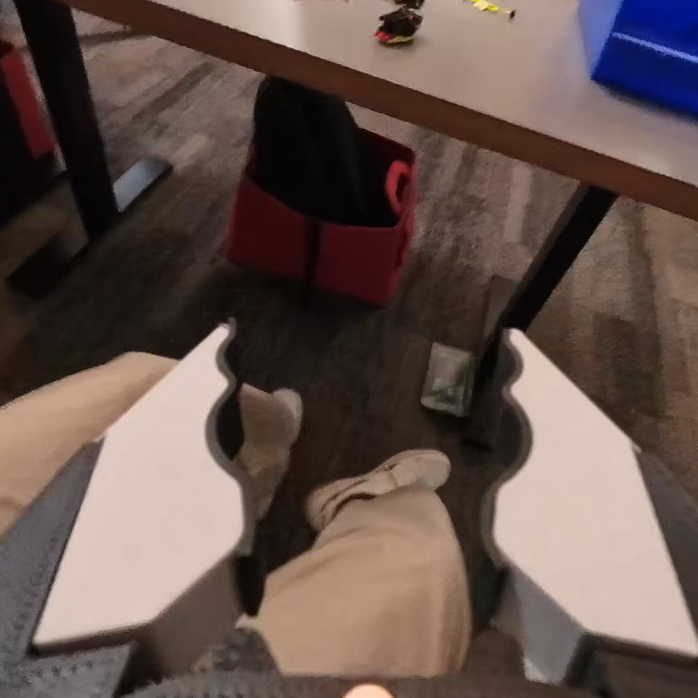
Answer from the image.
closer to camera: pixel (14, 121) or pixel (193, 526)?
Pixel (193, 526).
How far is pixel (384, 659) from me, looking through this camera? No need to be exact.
Approx. 30 centimeters.
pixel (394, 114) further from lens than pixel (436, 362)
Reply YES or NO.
NO.
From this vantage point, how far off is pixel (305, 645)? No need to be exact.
Approx. 30 centimeters.
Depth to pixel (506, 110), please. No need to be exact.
Approx. 50 centimeters.
